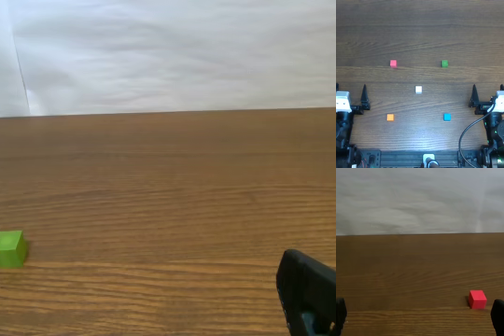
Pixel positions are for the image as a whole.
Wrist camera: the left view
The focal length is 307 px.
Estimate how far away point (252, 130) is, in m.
0.55
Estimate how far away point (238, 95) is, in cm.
61.0
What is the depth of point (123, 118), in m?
0.62
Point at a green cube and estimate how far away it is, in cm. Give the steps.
Location: (9, 247)
Endpoints: (8, 231), (8, 267)
Apparent size = 267 - 231 = 36 px
True size ≈ 3.7 cm
Distance from the camera = focal length · true size / apparent size = 307 · 3.7 / 36 = 31.6 cm
